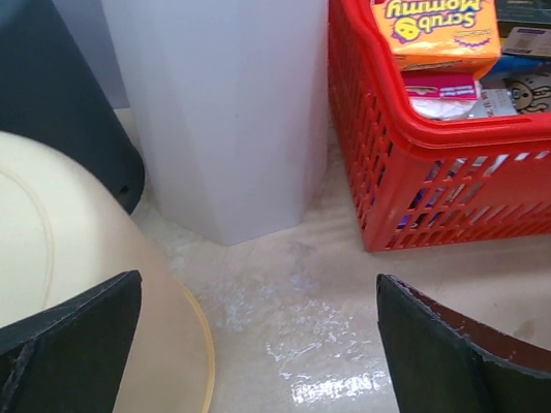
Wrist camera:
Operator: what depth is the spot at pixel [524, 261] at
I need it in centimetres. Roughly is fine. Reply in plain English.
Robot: The distance from the camera to the spot at pixel [524, 261] is 44 cm.
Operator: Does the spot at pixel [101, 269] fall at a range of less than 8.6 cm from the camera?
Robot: no
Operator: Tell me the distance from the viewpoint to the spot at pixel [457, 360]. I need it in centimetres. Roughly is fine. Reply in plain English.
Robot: The spot at pixel [457, 360] sits 8 cm from the camera.
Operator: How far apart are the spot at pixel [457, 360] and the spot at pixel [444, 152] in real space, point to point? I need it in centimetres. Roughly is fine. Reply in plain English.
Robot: Measured point to point, the spot at pixel [457, 360] and the spot at pixel [444, 152] are 18 cm apart.
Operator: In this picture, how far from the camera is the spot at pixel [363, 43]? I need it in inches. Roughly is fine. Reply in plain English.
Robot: Looking through the camera, the spot at pixel [363, 43] is about 11 in away.
